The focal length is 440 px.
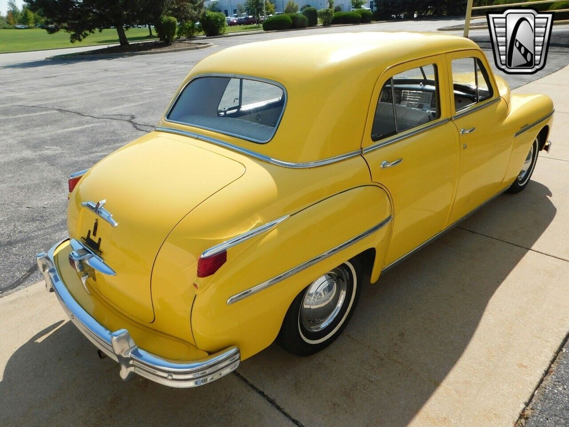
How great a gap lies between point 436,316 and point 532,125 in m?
2.32

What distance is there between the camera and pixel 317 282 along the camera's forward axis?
8.74ft

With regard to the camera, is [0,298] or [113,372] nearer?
[113,372]

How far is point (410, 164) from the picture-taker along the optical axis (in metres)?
2.89

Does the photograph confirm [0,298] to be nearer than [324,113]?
No

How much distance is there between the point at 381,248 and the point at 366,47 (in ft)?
4.24

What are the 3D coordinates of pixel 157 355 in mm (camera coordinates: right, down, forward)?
(-615, 686, 2129)

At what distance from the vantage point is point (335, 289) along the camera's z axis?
2.85 metres

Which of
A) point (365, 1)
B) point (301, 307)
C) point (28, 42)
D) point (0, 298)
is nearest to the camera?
point (301, 307)

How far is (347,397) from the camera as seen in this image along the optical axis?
2533 mm

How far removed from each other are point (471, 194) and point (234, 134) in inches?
81.7

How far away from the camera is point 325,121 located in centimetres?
252

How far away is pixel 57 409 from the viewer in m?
2.52

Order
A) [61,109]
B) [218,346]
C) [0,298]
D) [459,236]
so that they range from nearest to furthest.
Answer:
[218,346]
[0,298]
[459,236]
[61,109]

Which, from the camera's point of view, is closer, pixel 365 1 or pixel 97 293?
pixel 97 293

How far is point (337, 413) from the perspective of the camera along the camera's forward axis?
2436 mm

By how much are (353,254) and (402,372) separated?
31.4 inches

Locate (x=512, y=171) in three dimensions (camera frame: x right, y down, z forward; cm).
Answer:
(219, -40, 422)

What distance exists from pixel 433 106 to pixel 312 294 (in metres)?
1.72

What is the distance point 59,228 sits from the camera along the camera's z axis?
4.52 meters

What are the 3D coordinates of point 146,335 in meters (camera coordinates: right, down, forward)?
(-0.72, 0.63, 2.29)

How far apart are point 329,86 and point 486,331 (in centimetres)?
194

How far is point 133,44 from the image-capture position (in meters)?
27.1
